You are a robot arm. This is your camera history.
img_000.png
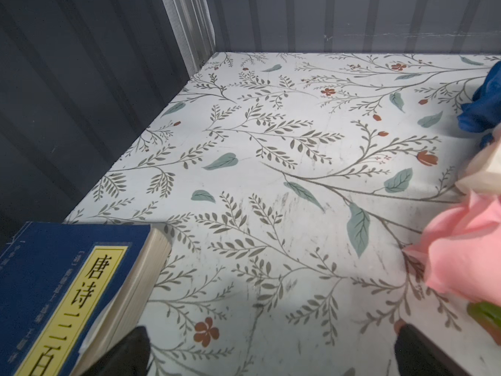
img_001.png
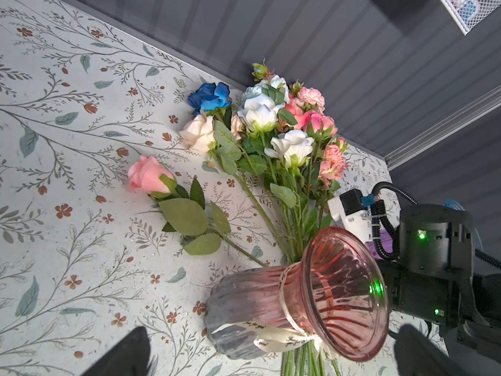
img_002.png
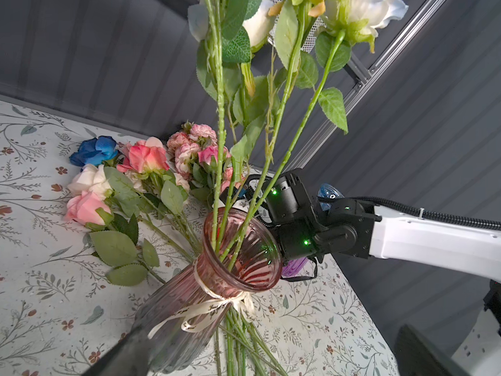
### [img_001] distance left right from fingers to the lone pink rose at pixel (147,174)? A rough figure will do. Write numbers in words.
Sixteen centimetres to the left

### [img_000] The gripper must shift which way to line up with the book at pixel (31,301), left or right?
Left

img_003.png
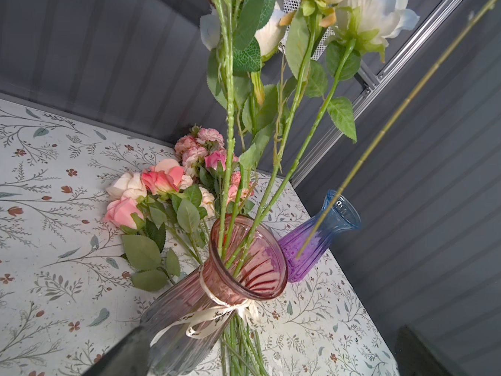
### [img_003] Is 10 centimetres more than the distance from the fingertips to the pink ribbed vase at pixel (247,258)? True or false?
False

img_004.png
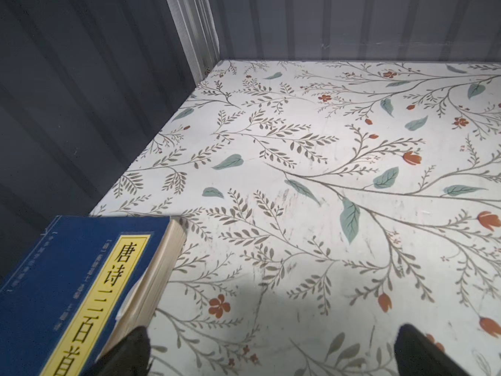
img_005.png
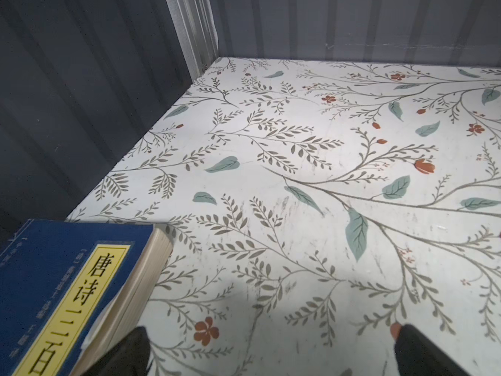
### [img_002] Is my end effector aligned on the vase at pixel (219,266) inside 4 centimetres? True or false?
False

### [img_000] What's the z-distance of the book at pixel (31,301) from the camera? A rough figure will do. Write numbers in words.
Fifteen centimetres

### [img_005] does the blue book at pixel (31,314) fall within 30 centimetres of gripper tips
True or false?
True

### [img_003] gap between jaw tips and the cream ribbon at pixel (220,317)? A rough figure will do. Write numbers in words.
Twenty centimetres

